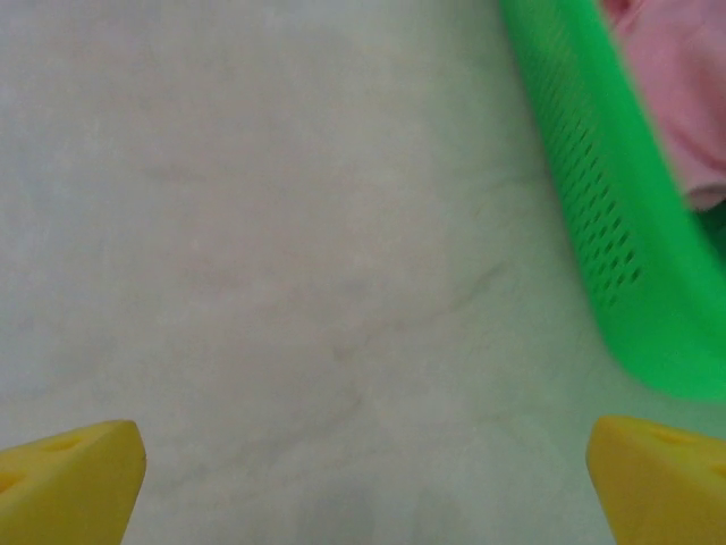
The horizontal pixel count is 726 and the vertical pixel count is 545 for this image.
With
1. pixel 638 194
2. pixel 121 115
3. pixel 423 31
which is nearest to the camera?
pixel 638 194

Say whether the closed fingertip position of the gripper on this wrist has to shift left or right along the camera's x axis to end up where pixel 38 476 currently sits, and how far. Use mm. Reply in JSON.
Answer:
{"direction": "left", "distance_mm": 51}

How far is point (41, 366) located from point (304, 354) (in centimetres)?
11.2

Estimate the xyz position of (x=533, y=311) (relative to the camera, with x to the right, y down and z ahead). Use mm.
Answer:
(83, 18, 210)

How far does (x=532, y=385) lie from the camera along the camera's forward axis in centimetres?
19.4

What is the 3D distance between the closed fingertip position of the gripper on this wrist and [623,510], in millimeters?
50

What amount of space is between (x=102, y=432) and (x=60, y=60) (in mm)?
286

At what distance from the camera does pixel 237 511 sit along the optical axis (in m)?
0.17

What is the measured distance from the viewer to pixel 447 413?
187 millimetres

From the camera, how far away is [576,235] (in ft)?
0.69

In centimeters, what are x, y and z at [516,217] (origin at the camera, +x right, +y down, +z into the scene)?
(8.4, -3.0, 23.5)

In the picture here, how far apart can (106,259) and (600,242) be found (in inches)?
8.77

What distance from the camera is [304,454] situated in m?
0.18

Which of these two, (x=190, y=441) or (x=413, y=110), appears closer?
(x=190, y=441)

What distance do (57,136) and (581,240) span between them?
0.28m

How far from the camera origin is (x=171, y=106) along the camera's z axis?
0.26 m

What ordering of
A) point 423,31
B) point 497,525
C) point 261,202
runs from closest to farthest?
point 497,525 → point 261,202 → point 423,31

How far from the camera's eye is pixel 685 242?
0.12 m

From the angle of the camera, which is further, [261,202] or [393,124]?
[393,124]

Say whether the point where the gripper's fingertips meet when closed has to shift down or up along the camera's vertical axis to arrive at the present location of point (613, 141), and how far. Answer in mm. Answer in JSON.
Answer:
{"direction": "up", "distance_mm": 78}

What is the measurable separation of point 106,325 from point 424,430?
14.7 cm

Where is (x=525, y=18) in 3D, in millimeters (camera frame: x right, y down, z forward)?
(94, -143, 247)

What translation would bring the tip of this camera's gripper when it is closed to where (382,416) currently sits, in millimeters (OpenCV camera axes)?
(9, 24, 92)

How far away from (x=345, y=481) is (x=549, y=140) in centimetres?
19.4

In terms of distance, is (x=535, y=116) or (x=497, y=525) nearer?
(x=497, y=525)

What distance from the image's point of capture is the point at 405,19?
30.9 centimetres

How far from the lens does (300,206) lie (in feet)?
0.76
